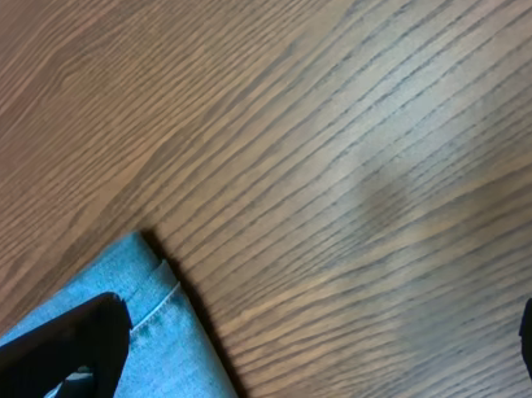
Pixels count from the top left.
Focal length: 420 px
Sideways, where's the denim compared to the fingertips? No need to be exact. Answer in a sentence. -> Seen from the wrist camera, the denim is offset from the fingertips by 4 in to the left.
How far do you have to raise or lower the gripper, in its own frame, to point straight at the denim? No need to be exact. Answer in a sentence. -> For the arm to point straight at the denim, its up/down shift in the gripper's own frame is 6 in down.
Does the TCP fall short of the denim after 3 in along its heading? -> Yes.
